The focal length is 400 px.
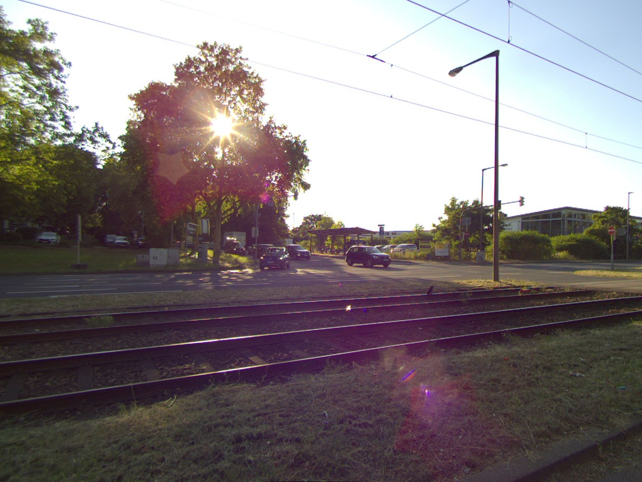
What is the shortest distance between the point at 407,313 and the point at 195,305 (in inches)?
201

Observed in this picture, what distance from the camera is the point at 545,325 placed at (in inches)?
306

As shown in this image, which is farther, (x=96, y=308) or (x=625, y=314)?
(x=625, y=314)

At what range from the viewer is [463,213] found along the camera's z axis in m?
45.1

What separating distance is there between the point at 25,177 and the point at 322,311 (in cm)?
3001

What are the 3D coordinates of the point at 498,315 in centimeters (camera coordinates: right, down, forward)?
(410, 165, 922)

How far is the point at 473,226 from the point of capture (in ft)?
147

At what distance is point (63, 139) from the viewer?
2519 cm

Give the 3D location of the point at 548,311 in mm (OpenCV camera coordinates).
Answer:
(5590, 1675, 9829)

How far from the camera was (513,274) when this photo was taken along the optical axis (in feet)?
70.4

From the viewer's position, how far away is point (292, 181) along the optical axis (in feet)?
153

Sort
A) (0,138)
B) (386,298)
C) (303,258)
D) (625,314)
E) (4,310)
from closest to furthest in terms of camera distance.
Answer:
1. (4,310)
2. (625,314)
3. (386,298)
4. (0,138)
5. (303,258)

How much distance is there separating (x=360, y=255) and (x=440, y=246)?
16.0 metres

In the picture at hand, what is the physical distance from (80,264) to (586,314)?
25.2 m

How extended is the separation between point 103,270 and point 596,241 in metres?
67.0

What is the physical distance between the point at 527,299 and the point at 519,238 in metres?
42.9

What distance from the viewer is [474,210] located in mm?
46200

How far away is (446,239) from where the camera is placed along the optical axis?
44.8 meters

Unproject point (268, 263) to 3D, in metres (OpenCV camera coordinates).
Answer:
(-3.84, 1.56, 28.55)

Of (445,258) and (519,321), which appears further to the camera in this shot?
(445,258)

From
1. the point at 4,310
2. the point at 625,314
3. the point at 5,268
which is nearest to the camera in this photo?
the point at 4,310

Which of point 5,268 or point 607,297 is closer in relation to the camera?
point 607,297

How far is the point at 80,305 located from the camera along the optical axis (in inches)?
346
